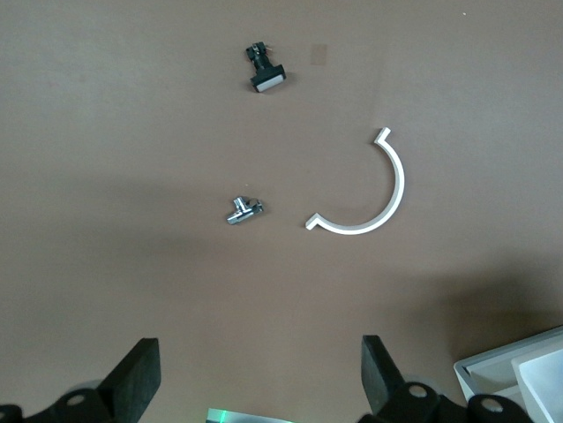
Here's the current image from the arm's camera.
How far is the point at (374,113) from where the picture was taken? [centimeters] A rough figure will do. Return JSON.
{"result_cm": 52}
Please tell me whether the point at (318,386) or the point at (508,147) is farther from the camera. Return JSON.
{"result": "point at (318,386)"}
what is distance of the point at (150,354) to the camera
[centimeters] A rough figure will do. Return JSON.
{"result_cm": 14}
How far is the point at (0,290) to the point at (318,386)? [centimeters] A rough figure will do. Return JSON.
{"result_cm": 59}
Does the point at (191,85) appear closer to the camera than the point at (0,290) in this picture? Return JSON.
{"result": true}
